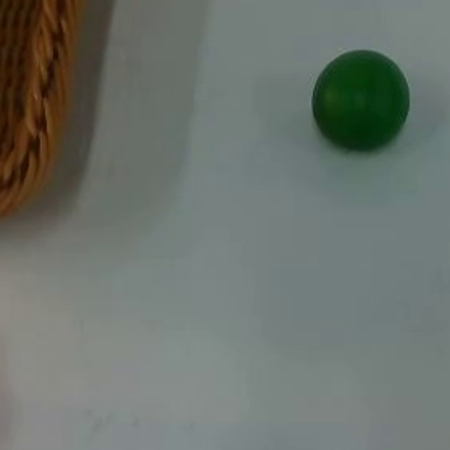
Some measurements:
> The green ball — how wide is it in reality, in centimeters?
About 4.2 centimetres.
